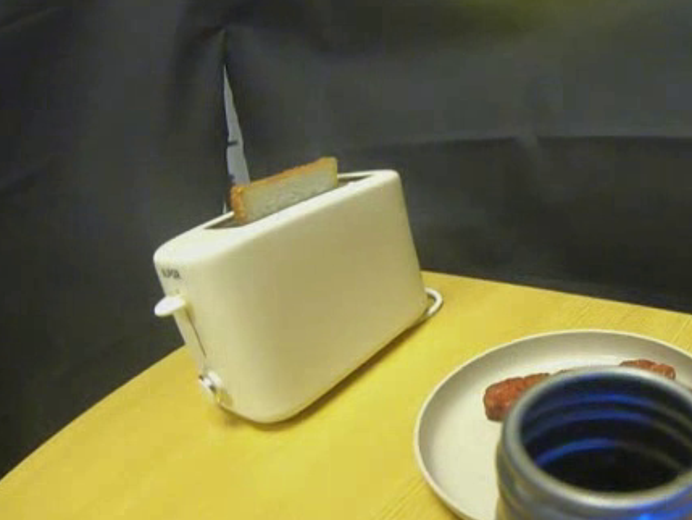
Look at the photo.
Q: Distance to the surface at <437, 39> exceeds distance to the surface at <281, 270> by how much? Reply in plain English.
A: Roughly 9.1 inches.
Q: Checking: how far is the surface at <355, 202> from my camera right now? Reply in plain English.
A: About 16.8 inches from the camera.
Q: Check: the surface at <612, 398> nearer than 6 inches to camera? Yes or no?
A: Yes.
